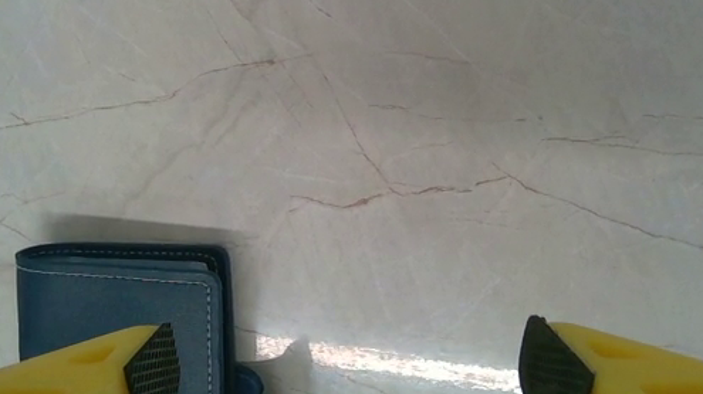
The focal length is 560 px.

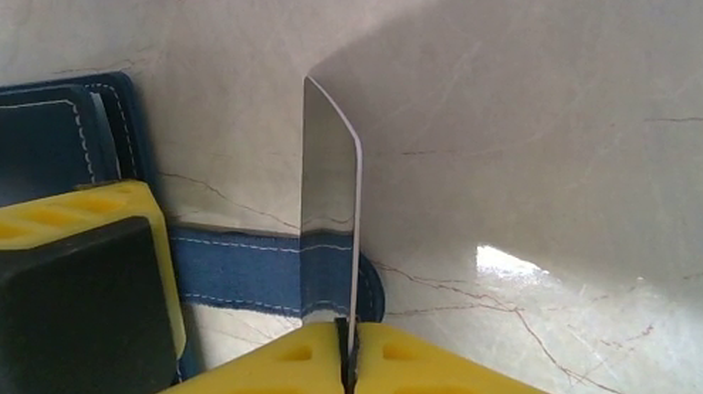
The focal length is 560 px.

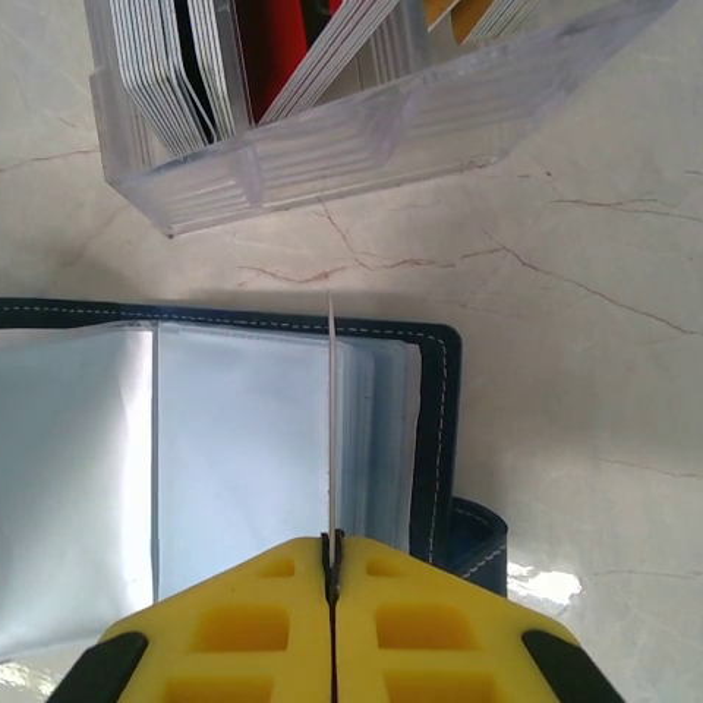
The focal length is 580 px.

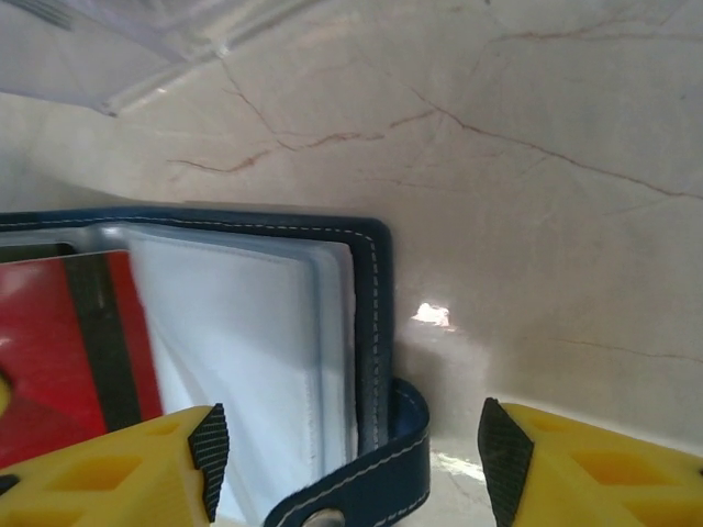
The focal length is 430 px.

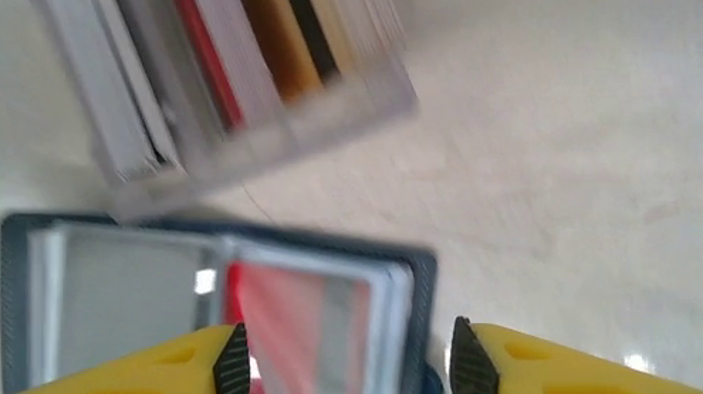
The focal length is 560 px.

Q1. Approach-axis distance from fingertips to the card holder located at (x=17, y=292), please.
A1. Approx. 4.4 inches

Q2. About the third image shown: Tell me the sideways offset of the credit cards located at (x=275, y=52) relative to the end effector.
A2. 0.4 inches left

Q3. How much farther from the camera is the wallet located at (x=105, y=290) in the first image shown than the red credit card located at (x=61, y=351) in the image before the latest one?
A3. 2.6 inches

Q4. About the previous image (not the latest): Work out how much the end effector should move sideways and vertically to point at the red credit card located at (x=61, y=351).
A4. 3.1 inches left / 0.0 inches up

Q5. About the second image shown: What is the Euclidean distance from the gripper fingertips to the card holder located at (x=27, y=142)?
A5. Approx. 4.0 inches

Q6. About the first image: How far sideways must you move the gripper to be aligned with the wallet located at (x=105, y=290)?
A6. 3.1 inches left

